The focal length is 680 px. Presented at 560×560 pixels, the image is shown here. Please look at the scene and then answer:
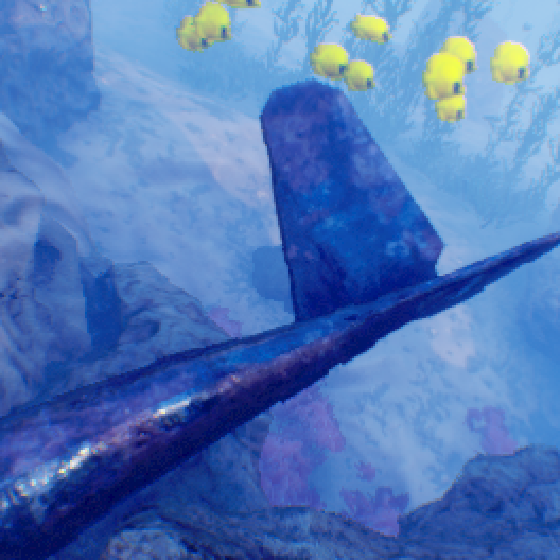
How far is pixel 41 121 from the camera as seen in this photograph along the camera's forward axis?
1296 centimetres

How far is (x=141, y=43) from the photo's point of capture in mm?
22471

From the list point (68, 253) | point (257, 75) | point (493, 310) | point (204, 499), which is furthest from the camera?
point (257, 75)

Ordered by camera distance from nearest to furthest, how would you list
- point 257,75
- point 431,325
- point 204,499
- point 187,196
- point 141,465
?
point 141,465, point 204,499, point 187,196, point 431,325, point 257,75

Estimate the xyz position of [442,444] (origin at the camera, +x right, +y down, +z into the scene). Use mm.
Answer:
(3300, 3297, 13478)

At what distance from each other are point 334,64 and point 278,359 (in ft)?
15.1

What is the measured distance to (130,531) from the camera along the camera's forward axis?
422cm

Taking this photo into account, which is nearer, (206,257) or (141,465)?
(141,465)

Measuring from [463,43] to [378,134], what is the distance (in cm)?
1337

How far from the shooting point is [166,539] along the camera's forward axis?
4146 millimetres

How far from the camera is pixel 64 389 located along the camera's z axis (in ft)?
22.6

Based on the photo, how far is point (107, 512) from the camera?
571 centimetres

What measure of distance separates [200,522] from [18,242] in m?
3.87

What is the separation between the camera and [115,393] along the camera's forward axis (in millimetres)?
4947

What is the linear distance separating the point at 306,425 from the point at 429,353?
14.0ft

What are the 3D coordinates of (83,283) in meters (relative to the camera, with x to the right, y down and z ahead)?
(-2.62, 0.04, 9.40)

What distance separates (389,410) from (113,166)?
722 cm

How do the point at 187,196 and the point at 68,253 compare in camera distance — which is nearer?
the point at 68,253

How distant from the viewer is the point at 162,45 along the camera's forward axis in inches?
898

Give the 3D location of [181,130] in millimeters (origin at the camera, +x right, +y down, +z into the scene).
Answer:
(-2122, -3308, 15125)

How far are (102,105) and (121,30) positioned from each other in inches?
366

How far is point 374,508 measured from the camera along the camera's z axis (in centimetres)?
1124

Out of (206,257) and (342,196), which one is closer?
(342,196)
